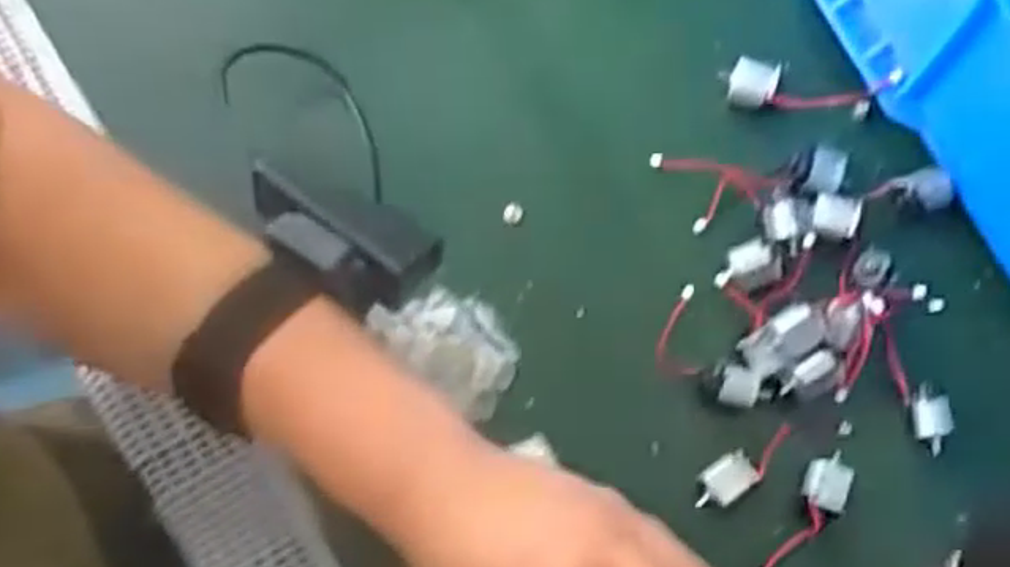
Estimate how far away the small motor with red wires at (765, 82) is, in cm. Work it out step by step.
Edges: (722, 73), (892, 87)
Actual span ≈ 7.7 cm
Apparent span = sqrt((892 - 722)^2 + (87 - 73)^2) = 171 px
Focal length ≈ 1020 px
Depth = focal length * actual span / apparent span = 1020 * 7.7 / 171 = 45.9 cm
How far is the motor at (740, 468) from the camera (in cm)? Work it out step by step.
Edges: (698, 496), (791, 433)
Actual span ≈ 4.8 cm
Apparent span = sqrt((791 - 698)^2 + (496 - 433)^2) = 112 px
Depth = focal length * actual span / apparent span = 1020 * 4.8 / 112 = 43.7 cm
